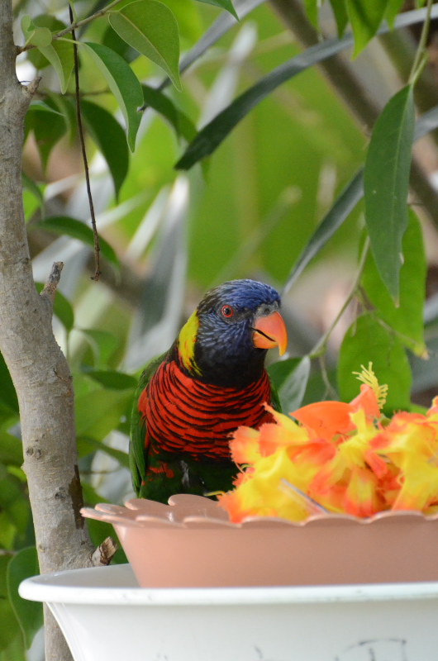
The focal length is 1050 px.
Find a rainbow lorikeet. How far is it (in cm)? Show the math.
Position in the image: (206, 392)
Opposite edges: (151, 498), (260, 283)
Size in the image = sqrt((260 - 151)^2 + (498 - 283)^2) = 241 px
Actual size: about 13.5 cm
Distance from the camera = focal length * actual size / size in the image = 1050 * 13.5 / 241 = 58.8 cm
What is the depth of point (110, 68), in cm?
42.6
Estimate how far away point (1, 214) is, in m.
0.42
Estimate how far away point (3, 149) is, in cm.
41.4
